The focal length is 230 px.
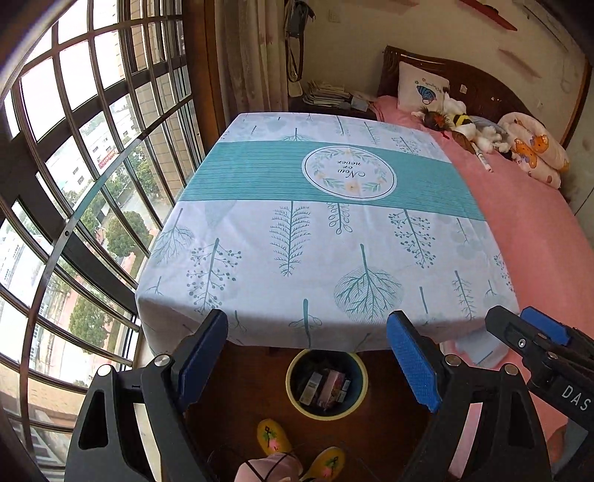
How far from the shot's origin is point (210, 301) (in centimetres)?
28.2

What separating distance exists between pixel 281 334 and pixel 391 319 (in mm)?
213

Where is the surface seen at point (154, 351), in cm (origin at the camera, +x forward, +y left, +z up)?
(37.7, 32.9, -21.0)

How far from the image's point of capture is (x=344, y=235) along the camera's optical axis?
35.6cm

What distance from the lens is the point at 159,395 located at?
5.2cm

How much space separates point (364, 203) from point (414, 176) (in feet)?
0.610

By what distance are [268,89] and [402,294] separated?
116.3 centimetres

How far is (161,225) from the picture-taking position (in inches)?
26.87

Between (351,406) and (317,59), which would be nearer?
(351,406)

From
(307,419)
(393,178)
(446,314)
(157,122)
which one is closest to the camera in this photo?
(446,314)

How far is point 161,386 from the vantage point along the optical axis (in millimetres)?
56

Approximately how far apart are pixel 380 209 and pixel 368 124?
1.356ft

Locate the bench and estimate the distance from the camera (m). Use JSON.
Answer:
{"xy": [316, 230], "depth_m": 0.359}

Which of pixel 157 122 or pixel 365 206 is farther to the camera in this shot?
pixel 157 122

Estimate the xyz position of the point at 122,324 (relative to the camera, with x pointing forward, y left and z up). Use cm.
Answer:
(52.3, 58.8, -22.3)

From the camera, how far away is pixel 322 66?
1.156 m

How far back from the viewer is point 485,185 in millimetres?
739

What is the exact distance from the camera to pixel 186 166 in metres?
0.834
